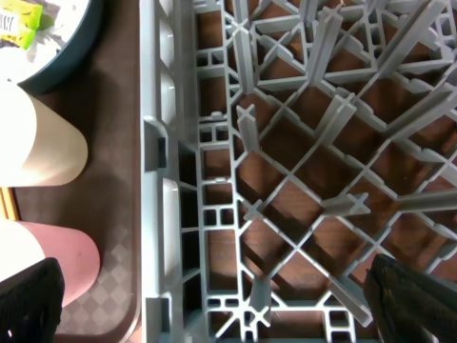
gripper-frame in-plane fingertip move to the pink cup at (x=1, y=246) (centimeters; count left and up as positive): [+13, -5]
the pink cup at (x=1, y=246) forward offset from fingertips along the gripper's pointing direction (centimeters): 8
